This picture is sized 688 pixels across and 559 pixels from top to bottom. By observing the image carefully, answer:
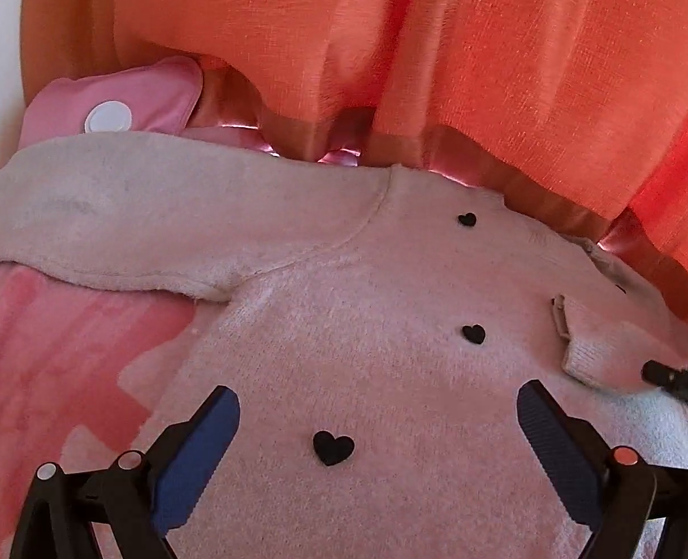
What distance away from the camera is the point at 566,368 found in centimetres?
22.9

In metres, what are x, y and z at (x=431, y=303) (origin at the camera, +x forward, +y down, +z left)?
(0.257, 0.018, -0.066)

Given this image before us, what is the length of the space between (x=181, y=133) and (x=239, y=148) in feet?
0.240

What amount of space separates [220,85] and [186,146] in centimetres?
7.8

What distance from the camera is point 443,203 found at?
344mm

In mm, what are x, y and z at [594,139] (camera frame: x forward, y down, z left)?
(250, -137, -236)

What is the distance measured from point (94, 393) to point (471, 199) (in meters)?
0.379

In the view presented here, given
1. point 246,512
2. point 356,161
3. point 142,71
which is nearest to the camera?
point 246,512

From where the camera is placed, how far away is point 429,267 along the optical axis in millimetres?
286

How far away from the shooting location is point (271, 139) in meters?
0.340

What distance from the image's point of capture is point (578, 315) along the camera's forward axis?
0.898 feet

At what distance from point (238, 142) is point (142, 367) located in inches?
9.93

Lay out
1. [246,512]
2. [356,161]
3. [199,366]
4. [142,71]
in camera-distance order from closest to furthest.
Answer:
[246,512]
[199,366]
[142,71]
[356,161]

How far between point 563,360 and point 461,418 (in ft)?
0.387

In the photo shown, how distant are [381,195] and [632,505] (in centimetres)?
32.6

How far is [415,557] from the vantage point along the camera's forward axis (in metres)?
0.130

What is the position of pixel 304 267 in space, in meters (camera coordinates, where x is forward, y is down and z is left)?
(0.257, -0.009, 0.029)

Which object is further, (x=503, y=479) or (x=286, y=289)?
(x=286, y=289)

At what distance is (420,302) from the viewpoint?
0.257 m

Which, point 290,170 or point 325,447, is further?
point 290,170

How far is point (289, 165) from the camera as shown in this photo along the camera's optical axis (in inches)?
12.96

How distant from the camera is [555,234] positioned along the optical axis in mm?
343

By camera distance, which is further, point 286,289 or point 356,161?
point 356,161
